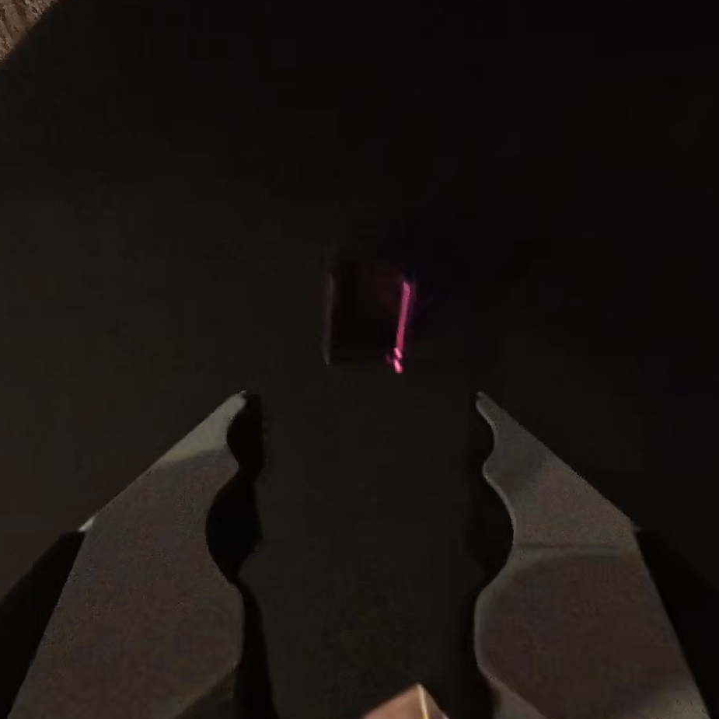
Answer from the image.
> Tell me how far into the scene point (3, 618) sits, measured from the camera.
around 75 mm
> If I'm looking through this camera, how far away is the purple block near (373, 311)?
around 194 mm
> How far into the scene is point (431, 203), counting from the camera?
around 199 mm
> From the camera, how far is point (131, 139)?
around 188 mm
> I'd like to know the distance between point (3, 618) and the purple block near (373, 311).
around 136 mm
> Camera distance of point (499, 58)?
around 194 mm
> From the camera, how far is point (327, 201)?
around 196 mm
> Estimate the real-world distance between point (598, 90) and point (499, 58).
around 31 mm
